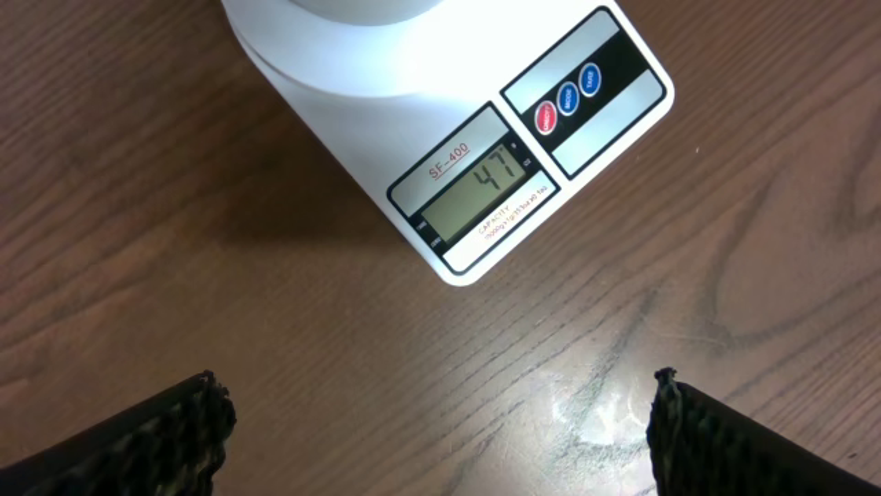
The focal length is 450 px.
Looking through the wrist camera, the vertical separation between the gripper's forward line and the white scale @ (370,97) is 4.4 cm up.
The approach depth from the fingertips to the white scale @ (370,97) is about 14.2 cm.
Relative to my fingers, the white scale @ (370,97) is on my left.
